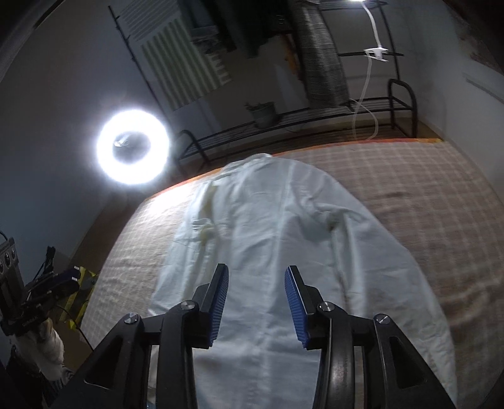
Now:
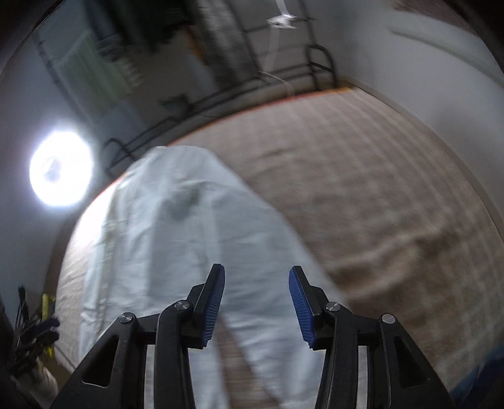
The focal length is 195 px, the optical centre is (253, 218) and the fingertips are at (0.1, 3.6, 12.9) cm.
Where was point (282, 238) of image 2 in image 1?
[416, 275]
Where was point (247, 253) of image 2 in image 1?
[390, 285]
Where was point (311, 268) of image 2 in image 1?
[432, 302]
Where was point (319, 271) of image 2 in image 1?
[437, 304]
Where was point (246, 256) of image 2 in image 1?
[389, 287]
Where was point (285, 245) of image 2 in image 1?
[418, 281]
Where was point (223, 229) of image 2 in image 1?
[370, 260]
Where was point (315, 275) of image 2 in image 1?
[434, 308]
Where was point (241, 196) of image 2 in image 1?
[382, 231]
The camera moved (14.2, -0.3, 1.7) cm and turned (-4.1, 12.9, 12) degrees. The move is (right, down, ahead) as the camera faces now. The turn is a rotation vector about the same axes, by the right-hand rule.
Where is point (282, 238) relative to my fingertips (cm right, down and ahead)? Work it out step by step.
Match in image 1: (416, 275)
Lens distortion: too large to triangulate
Estimated depth ≈ 20.2 cm
Right of the camera = (x - centre x) × depth / focal length = (282 - 253) × 20.2 / 195 = 3.0 cm
Down from the camera = (y - centre y) × depth / focal length = (238 - 218) × 20.2 / 195 = 2.1 cm
Offset = (right, down, depth) - fingertips = (3.0, 2.1, 20.2) - (0.1, 3.6, 12.9) = (2.9, -1.5, 7.3) cm
Would closing now pinch that exact spot? no
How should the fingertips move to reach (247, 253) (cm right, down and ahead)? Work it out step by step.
Match in image 1: (390, 285)
Lens distortion: too large to triangulate
Estimated depth ≈ 20.5 cm
Right of the camera = (x - centre x) × depth / focal length = (247 - 253) × 20.5 / 195 = -0.6 cm
Down from the camera = (y - centre y) × depth / focal length = (253 - 218) × 20.5 / 195 = 3.7 cm
Offset = (right, down, depth) - fingertips = (-0.6, 3.7, 20.5) - (0.1, 3.6, 12.9) = (-0.7, 0.1, 7.6) cm
Would closing now pinch that exact spot? no
